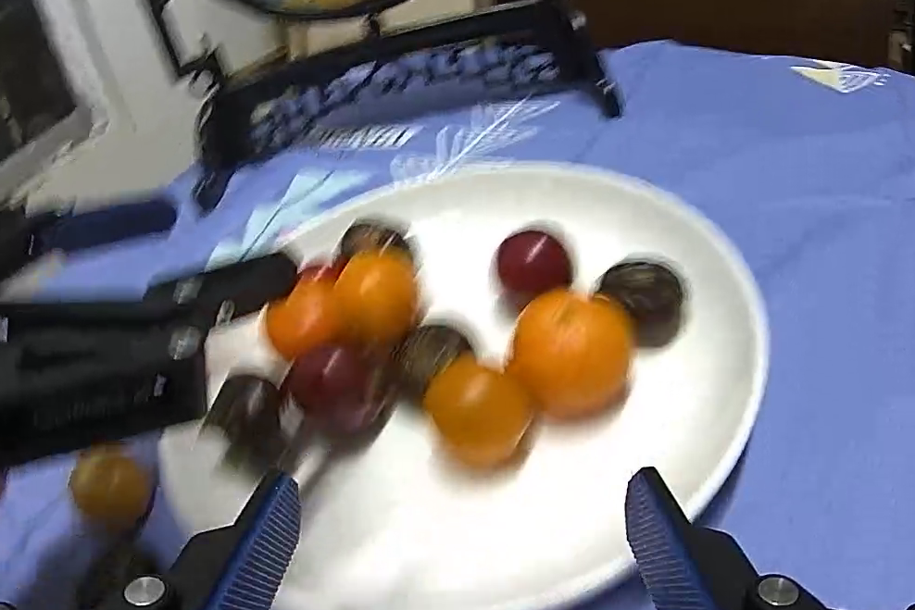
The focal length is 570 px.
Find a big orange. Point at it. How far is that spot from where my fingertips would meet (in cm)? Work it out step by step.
Where the fingertips would meet: at (470, 487), depth ≈ 12.9 cm
Big orange: at (570, 354), depth ≈ 19.4 cm
Ahead = object depth - fingertip depth = 19.4 - 12.9 = 6.5 cm
Right of the fingertips ≈ 3.5 cm
Down from the fingertips ≈ -2.8 cm
Distance = √(ahead² + right² + down²) = √(6.5² + 3.5² + (-2.8)²) = 7.9 cm
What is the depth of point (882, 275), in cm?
23.1
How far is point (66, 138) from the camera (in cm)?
111.2
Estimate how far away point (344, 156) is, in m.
0.483
